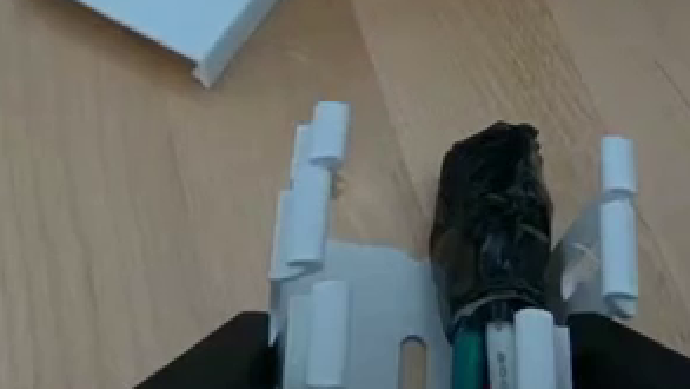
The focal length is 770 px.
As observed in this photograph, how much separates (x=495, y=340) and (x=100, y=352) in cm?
6.3

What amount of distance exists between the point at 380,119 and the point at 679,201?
0.06 metres

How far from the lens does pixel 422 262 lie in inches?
5.29

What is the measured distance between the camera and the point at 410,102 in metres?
0.15

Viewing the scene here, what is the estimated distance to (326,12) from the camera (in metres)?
0.16

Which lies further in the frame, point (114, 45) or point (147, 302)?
point (114, 45)

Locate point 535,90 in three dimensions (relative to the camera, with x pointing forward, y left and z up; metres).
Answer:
(0.152, -0.038, 0.021)

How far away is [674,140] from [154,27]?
0.339 feet

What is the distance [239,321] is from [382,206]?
0.150ft

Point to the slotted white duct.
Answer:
[356, 347]

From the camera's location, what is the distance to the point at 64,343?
0.405ft

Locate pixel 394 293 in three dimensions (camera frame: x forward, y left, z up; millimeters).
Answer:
(132, -9, -17)

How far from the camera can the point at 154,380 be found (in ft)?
0.27

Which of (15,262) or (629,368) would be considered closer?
(629,368)

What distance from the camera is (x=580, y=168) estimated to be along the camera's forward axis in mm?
144

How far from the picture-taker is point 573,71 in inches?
6.09

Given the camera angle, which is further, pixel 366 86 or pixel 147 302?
pixel 366 86

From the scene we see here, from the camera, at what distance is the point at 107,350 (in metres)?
0.12
